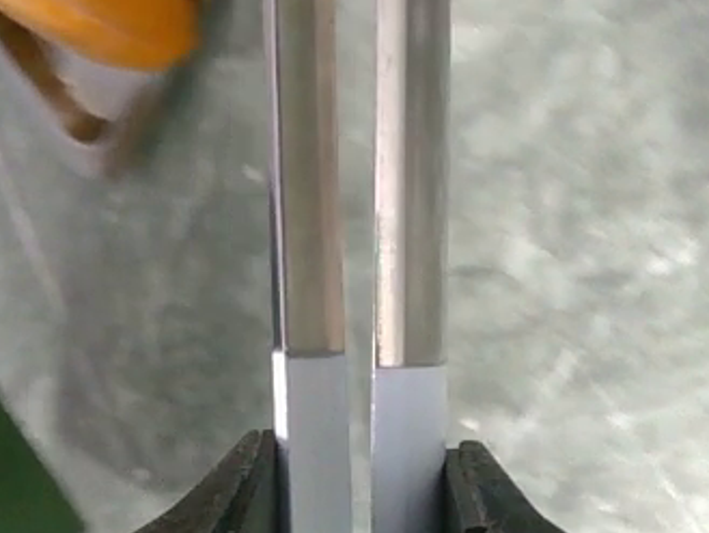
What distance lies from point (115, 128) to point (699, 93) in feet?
0.718

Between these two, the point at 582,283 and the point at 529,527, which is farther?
the point at 582,283

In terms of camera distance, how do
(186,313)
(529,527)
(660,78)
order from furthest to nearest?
1. (186,313)
2. (660,78)
3. (529,527)

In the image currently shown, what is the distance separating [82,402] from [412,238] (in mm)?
352

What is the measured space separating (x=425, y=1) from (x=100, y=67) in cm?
25.5

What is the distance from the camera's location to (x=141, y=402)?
1.328 ft

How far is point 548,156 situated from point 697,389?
68 millimetres

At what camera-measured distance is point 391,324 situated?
0.400ft

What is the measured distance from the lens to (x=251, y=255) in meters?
0.325

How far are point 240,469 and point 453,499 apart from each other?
0.030m

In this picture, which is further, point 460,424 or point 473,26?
point 460,424

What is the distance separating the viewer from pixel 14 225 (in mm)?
436

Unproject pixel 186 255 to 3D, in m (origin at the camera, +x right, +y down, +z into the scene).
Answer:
(-0.062, -0.003, 0.351)

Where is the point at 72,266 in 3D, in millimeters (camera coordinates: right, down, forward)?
(-121, 1, 412)

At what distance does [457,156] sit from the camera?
0.832ft

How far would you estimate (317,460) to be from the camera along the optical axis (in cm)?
12.3

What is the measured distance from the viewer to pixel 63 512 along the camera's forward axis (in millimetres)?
362

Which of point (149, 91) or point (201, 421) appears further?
point (201, 421)

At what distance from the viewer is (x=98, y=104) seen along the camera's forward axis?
35.9 centimetres

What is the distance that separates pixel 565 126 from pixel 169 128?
160 millimetres

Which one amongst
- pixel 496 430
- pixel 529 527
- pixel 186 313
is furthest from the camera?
pixel 186 313

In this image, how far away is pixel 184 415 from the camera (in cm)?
38.4

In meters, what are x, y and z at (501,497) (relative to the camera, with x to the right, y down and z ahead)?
(0.018, 0.027, 0.109)
